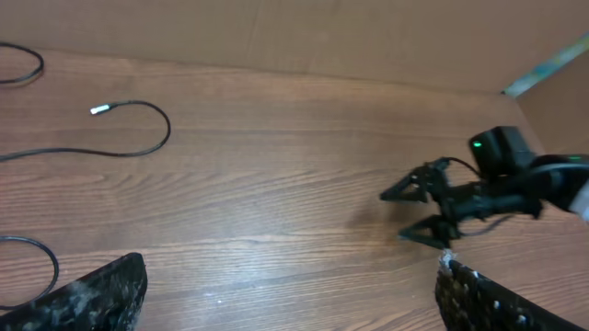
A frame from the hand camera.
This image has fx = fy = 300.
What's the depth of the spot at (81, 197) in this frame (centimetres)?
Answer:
45.3 cm
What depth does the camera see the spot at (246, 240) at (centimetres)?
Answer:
50.2 cm
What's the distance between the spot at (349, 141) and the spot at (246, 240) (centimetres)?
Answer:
31.9 cm
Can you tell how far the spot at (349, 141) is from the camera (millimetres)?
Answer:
670 mm
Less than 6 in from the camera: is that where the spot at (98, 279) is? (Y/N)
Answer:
Y
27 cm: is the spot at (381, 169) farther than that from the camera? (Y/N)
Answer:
Y
